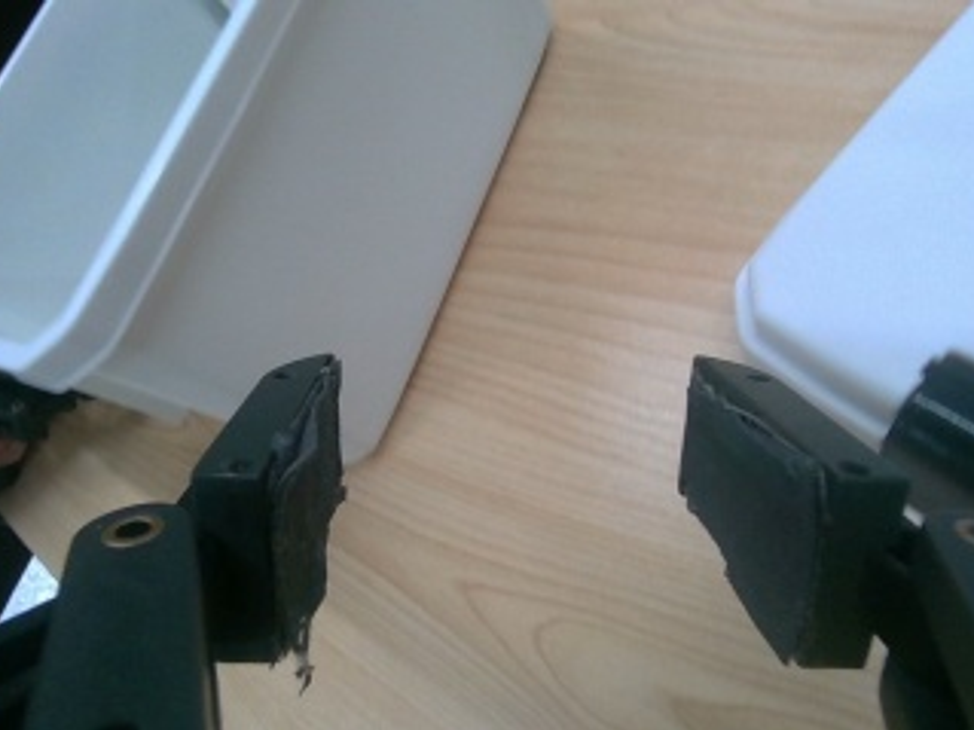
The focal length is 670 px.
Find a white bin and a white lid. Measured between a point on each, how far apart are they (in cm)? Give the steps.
White bin: pixel (312, 197), depth ≈ 19.8 cm
White lid: pixel (935, 242), depth ≈ 15.2 cm
Gap across the image ≈ 15.5 cm
Depth gap = 19.8 - 15.2 = 4.6 cm
Straight-line distance = √(gap across the image² + depth gap²) = √(15.5² + 4.6²) = 16.2 cm
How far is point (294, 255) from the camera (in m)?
0.197
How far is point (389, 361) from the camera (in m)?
0.243
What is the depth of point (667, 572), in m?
0.185
